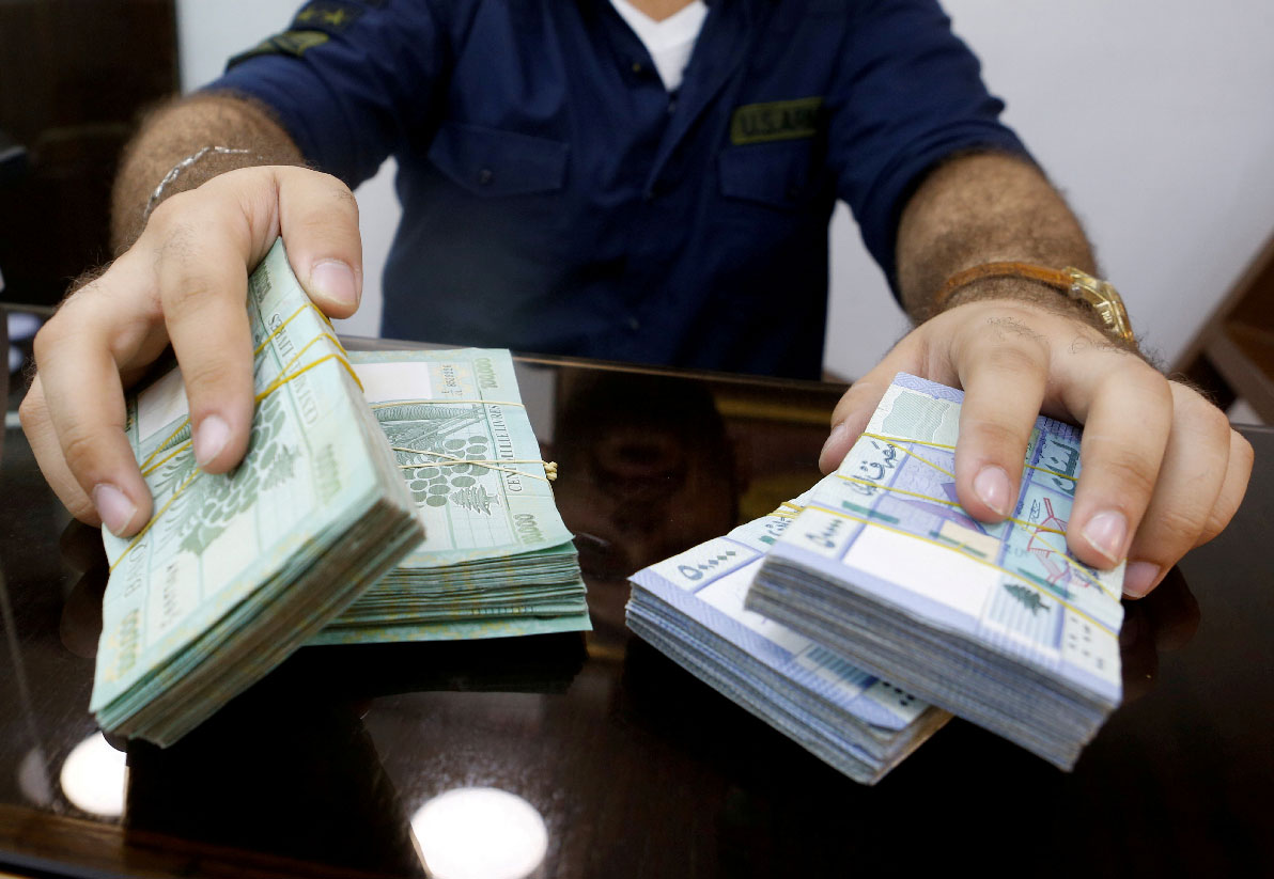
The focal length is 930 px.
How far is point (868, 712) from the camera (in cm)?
18.2
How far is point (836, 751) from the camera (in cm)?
19.0
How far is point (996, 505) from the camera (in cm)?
21.1
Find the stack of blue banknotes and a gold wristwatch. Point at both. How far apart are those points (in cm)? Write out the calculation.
Stack of blue banknotes: at (953, 580), depth ≈ 19.0 cm
Gold wristwatch: at (1056, 281), depth ≈ 34.5 cm
Gap across the image ≈ 12.7 cm
Depth gap = 34.5 - 19.0 = 15.5 cm
Distance = √(gap across the image² + depth gap²) = √(12.7² + 15.5²) = 20.0 cm
